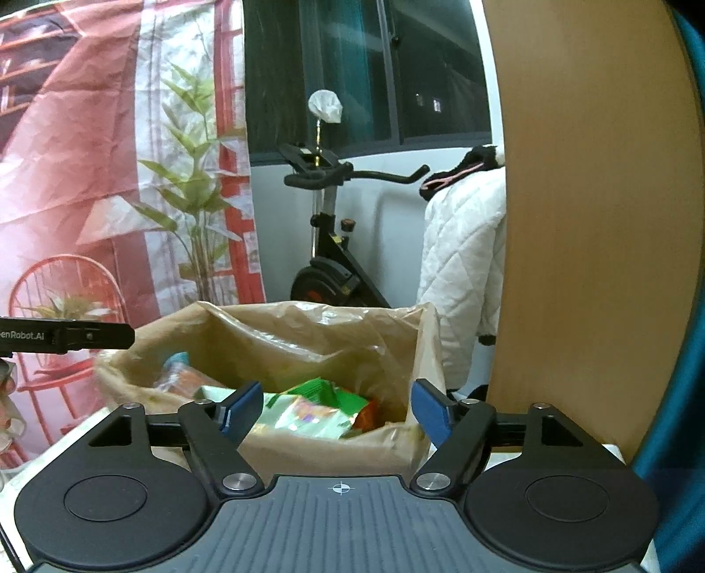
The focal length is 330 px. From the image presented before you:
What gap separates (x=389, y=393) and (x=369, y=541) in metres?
0.312

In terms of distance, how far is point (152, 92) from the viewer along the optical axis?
2.412 ft

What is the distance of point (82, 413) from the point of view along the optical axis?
776 millimetres

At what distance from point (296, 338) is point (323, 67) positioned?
182.6cm

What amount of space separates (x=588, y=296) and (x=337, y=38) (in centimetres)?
187.6

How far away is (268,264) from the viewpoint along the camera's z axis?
1.573 meters

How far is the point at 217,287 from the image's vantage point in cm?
106.9

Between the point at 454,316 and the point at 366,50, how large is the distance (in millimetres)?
1509

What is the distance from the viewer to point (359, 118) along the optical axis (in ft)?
4.946

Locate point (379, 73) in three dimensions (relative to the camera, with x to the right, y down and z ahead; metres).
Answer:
(0.181, -1.154, 1.332)

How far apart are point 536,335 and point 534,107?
1.132 feet

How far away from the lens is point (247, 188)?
106.3 cm

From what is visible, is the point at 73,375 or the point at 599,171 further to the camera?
the point at 73,375

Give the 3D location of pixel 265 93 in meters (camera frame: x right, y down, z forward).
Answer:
(-0.412, -1.121, 1.441)

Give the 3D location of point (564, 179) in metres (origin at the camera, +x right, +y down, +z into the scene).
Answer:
(0.302, -0.171, 0.347)

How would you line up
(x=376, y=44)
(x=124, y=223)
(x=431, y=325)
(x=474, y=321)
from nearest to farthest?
(x=431, y=325) < (x=474, y=321) < (x=124, y=223) < (x=376, y=44)

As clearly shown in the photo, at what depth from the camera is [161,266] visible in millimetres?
922

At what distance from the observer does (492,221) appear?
1.930 ft

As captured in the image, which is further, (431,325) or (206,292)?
(206,292)

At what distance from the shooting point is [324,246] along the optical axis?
4.197ft

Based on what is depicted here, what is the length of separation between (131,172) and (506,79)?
98.0cm

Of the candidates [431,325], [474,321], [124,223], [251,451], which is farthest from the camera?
[124,223]
